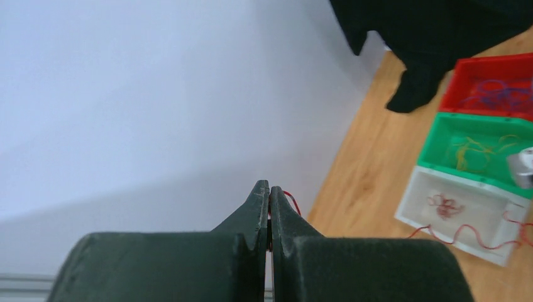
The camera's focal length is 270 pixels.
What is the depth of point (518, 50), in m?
0.554
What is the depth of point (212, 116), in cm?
64.5
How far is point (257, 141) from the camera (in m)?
0.720
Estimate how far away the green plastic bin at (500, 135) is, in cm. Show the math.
Physical size ≈ 12.0 cm
Edges: (474, 180), (493, 117)
Apparent size = √((493 - 474)² + (180 - 117)²) = 66 px
Distance from the camera = focal length · physical size / apparent size = 270 · 12.0 / 66 = 49.1 cm
